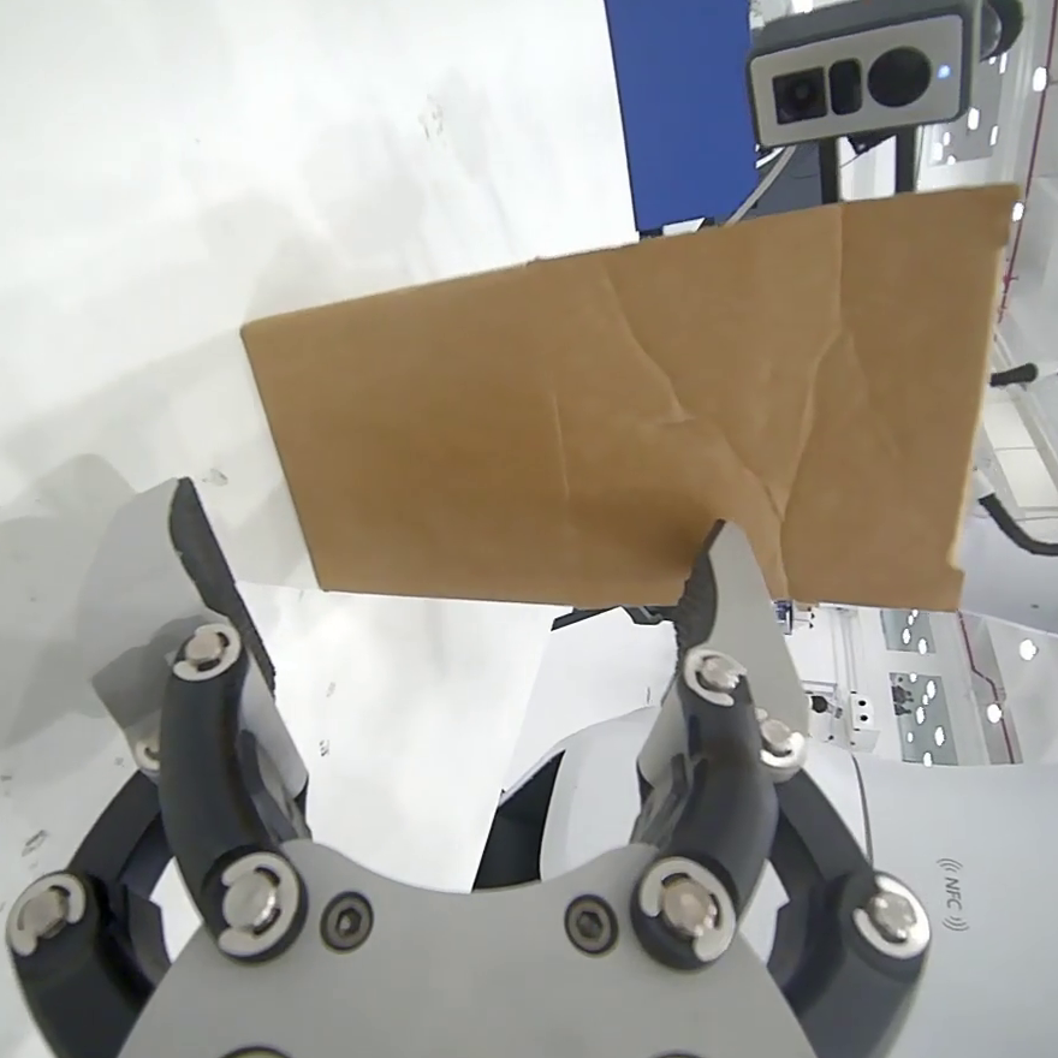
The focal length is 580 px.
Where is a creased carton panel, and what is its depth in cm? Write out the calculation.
Location: (632, 414)
Edge pixels: (283, 468), (983, 396)
Span in pixels = √((983 - 283)² + (468 - 396)²) = 704 px
Physical span ≈ 15.7 cm
Depth = focal length · physical span / span in pixels = 580 · 15.7 / 704 = 12.9 cm
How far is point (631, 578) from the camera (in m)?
0.140
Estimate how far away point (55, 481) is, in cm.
10.7
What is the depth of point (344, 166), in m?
0.183
